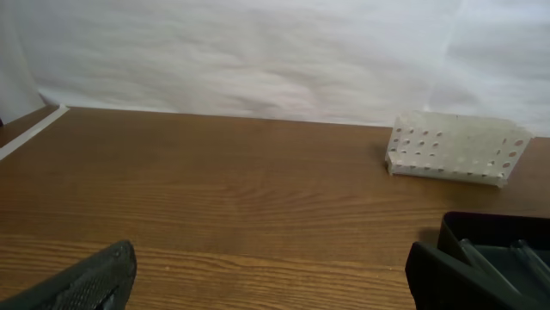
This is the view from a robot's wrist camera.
Judging by the image, how wide do you think the white perforated plastic rack at <459, 147> is? (Unit: inches) Reply in plain English.
=> Around 4.1 in, I'd say.
Could you estimate how far the white perforated plastic rack at <459, 147> is from the camera? (Unit: inches) Reply in plain English.
=> The camera is 17.2 in from the white perforated plastic rack at <459, 147>.
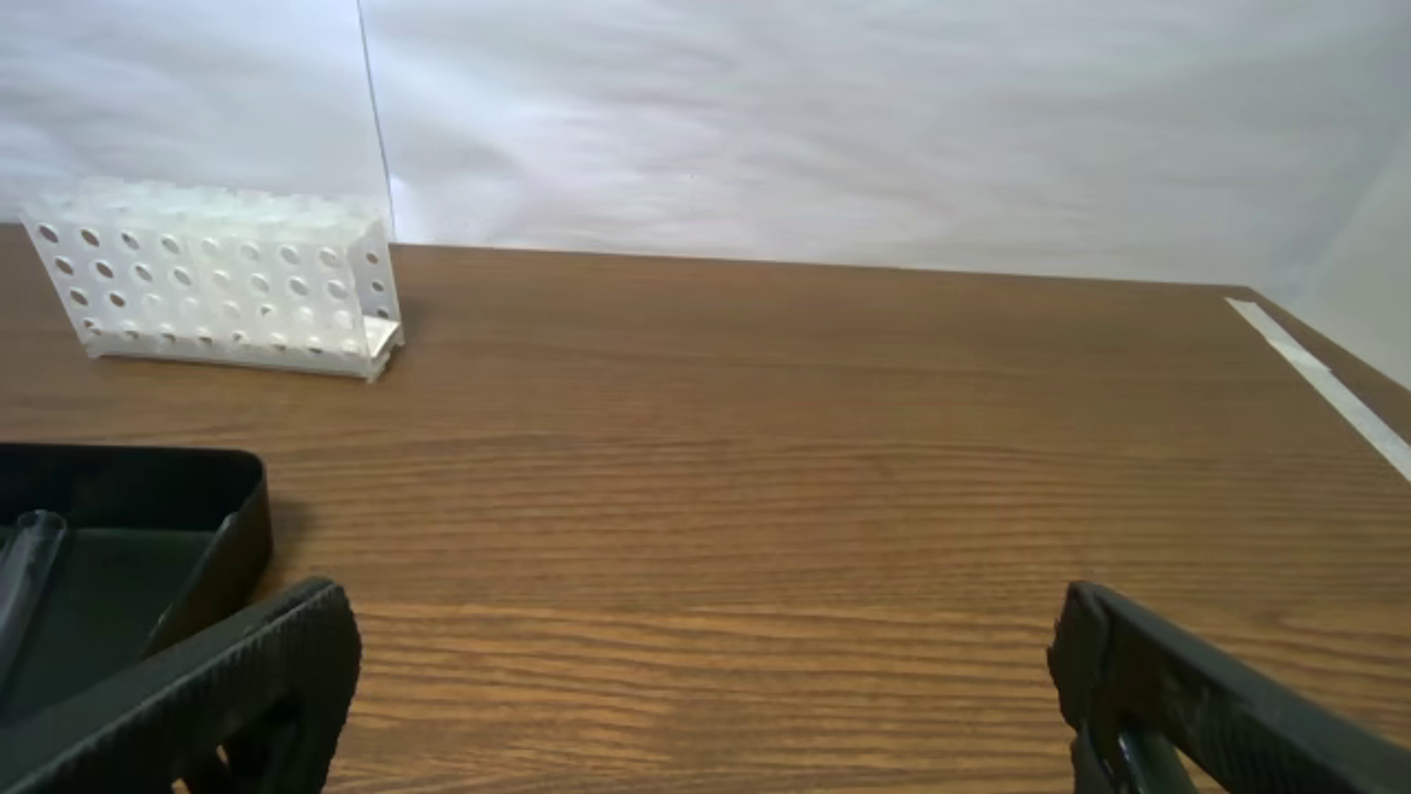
Could you estimate how far the white perforated plastic rack at <208, 274> is from the camera? (Unit: inches) Reply in plain English.
=> The camera is 16.7 in from the white perforated plastic rack at <208, 274>.
